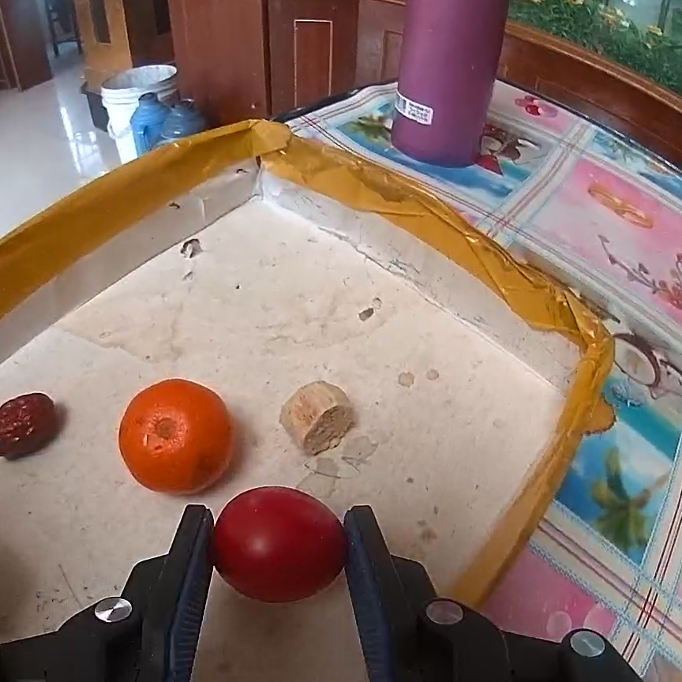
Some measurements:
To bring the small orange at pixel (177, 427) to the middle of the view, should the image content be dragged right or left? right
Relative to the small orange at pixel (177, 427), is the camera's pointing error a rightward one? yes
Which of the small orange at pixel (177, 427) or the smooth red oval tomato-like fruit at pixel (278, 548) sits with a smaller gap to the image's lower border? the smooth red oval tomato-like fruit
